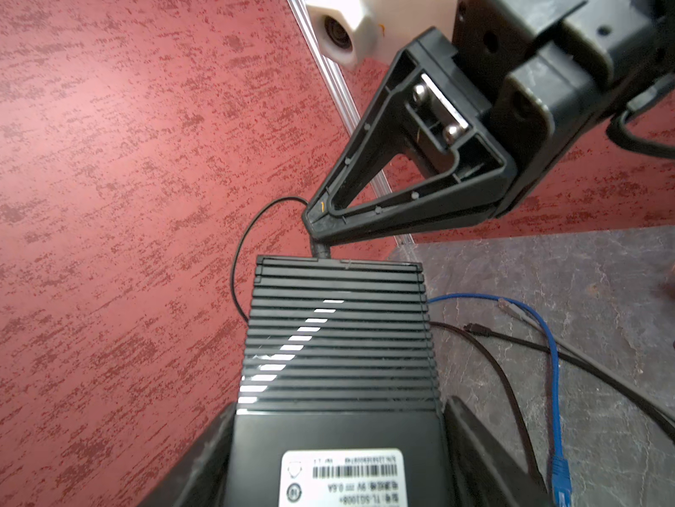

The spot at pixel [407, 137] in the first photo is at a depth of 135 mm.
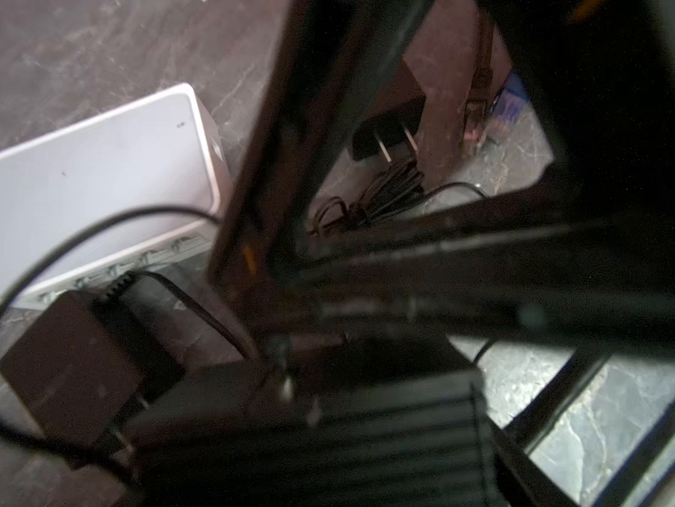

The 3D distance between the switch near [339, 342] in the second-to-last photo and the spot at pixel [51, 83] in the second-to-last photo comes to 582 mm.
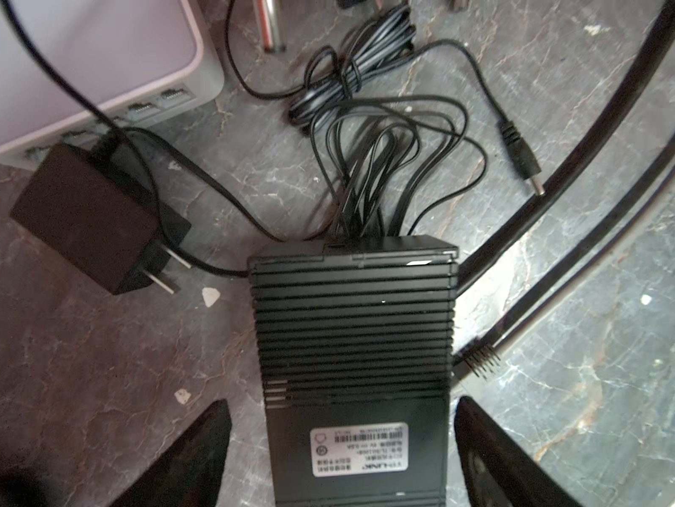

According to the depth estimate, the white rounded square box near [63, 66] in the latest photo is 110 mm from the camera.
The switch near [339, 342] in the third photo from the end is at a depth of 95 mm.
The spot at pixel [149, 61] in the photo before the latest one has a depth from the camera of 171 mm.
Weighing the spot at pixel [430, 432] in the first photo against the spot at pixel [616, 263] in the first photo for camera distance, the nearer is the spot at pixel [430, 432] in the first photo.
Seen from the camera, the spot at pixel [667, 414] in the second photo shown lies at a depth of 104 mm.
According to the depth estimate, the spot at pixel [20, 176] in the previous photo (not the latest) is 129 mm from the camera.
